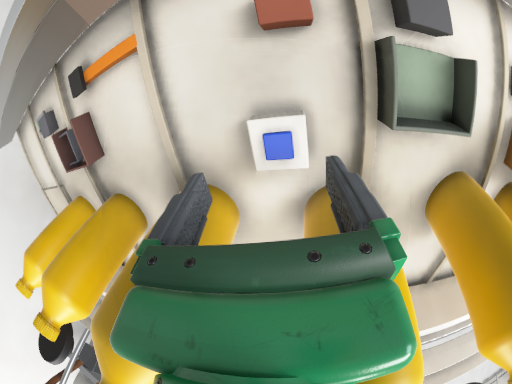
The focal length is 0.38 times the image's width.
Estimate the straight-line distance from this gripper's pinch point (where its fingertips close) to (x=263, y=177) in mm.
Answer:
104

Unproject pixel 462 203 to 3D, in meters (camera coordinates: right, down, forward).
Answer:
(0.264, 0.015, 0.151)

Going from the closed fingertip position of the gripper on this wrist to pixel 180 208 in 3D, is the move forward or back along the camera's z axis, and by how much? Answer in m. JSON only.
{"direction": "back", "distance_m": 0.039}

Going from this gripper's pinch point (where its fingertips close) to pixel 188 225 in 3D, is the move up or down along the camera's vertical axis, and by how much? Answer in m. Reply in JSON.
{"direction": "down", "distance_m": 0.031}

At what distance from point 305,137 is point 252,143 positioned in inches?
2.20

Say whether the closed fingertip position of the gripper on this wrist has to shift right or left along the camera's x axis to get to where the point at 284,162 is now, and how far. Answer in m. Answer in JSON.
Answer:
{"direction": "right", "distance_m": 0.024}

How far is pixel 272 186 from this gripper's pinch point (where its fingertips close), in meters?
0.110

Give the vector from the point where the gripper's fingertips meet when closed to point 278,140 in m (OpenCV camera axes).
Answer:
(0.015, -0.041, 0.038)

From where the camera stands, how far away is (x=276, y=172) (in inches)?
9.81

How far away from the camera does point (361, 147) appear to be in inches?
8.16

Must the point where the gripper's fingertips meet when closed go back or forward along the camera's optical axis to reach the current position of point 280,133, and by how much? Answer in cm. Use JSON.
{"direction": "forward", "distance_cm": 3.4}

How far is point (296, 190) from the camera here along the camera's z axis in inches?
10.19

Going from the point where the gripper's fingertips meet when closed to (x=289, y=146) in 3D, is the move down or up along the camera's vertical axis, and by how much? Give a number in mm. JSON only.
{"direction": "up", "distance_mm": 36}

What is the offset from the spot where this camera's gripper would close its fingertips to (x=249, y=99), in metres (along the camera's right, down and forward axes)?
(-0.015, -0.093, 0.049)

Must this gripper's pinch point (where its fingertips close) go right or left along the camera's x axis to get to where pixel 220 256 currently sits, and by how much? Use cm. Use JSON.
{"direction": "left", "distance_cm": 2.0}

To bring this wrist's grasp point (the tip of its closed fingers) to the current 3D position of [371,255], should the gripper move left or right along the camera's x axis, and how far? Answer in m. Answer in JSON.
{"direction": "right", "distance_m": 0.030}

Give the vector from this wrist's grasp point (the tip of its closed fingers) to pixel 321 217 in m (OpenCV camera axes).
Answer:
(0.065, 0.038, 0.054)

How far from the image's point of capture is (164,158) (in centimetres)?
26.8

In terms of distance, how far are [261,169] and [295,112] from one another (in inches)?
2.89

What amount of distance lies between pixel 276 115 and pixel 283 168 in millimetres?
58
